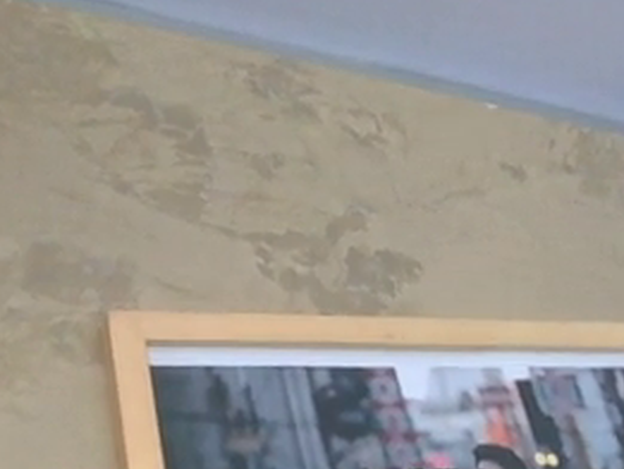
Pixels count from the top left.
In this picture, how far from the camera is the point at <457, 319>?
Roughly 70.7 cm.
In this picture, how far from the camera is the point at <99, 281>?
Roughly 62.3 cm.
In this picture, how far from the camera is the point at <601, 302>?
Roughly 79.1 cm.
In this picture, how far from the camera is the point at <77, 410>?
Roughly 56.5 cm.
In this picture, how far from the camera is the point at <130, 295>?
Roughly 62.6 cm.
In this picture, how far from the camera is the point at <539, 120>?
Roughly 89.4 cm.
